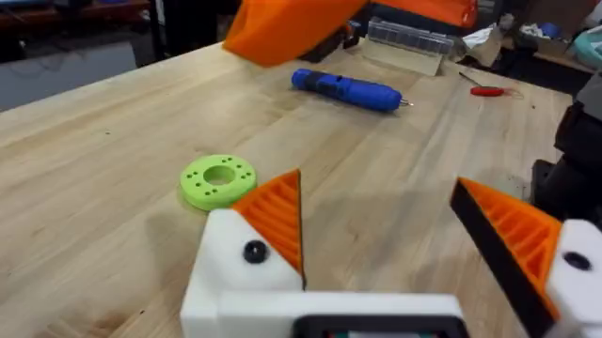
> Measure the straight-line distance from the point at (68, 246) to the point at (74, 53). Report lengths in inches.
52.8in
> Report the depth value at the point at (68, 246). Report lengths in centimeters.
33.3cm
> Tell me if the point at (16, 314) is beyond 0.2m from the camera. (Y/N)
Y
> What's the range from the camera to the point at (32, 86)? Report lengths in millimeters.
1307mm
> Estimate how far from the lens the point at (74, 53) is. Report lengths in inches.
53.5in
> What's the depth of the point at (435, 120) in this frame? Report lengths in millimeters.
622mm
